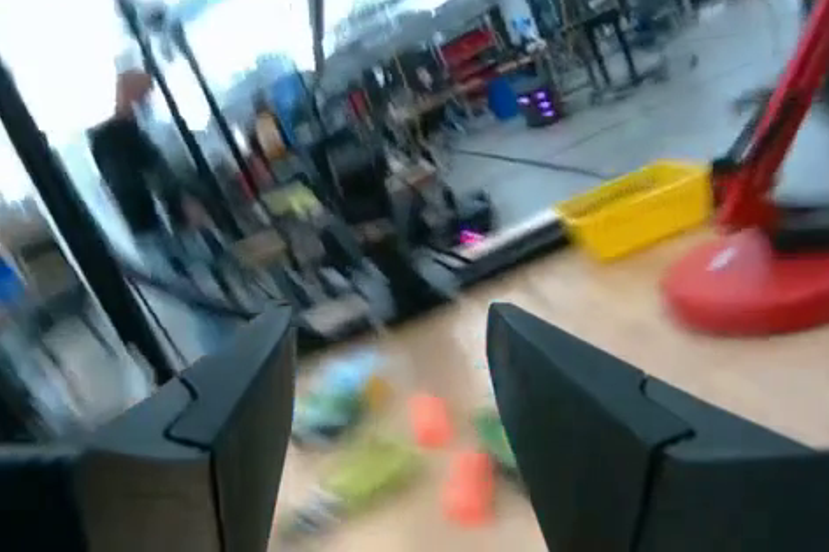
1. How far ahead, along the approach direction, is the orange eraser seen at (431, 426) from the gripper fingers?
11.5 inches
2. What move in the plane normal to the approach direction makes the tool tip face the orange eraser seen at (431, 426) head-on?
right 2.4 inches / down 10.4 inches
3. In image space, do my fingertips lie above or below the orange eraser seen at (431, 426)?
above
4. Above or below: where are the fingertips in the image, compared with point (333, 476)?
above
